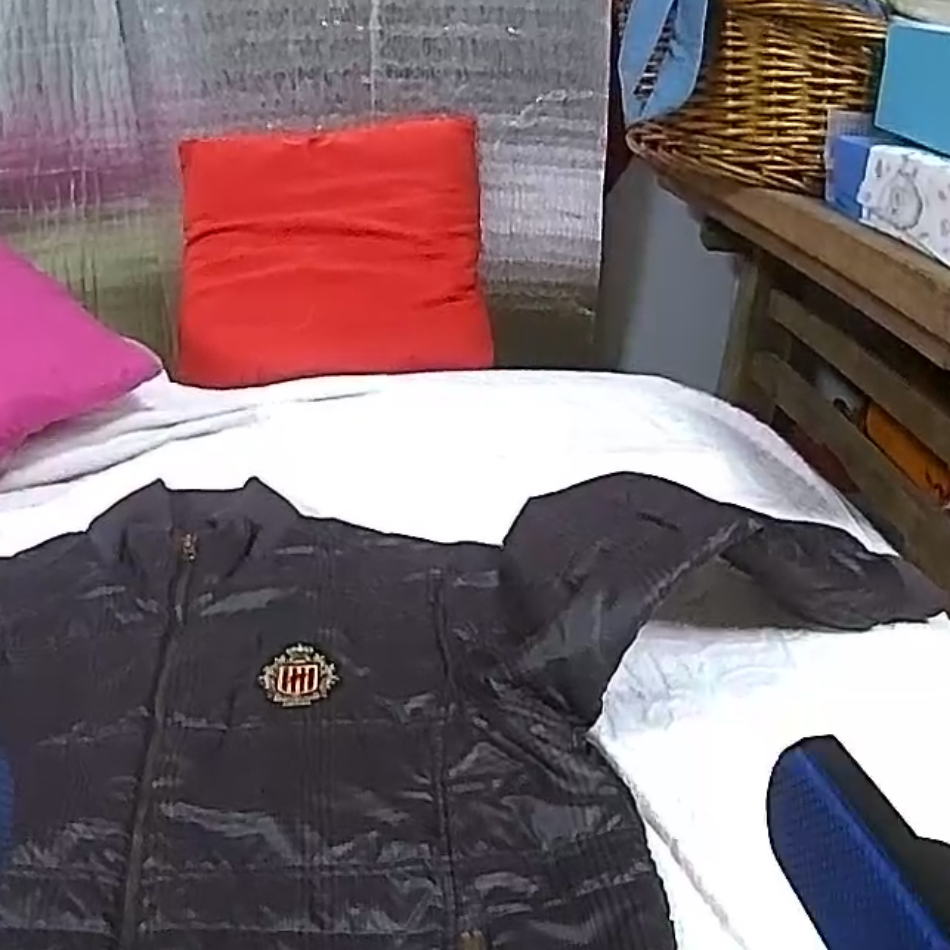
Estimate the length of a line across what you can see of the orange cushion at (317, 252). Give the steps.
Real size ≈ 38.9 cm
Opposite edges: (184, 263), (478, 240)
Size in the image = √((478 - 184)² + (263 - 240)²) = 295 px
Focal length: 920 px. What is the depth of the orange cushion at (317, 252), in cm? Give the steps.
Distance = focal length × real size / size in the image = 920 × 38.9 / 295 = 121.3 cm
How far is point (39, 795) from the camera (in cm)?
47.0
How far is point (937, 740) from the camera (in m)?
0.514
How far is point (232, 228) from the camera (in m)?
1.182
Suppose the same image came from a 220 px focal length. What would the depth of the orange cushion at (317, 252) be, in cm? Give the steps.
Distance = focal length × real size / size in the image = 220 × 38.9 / 295 = 29.0 cm
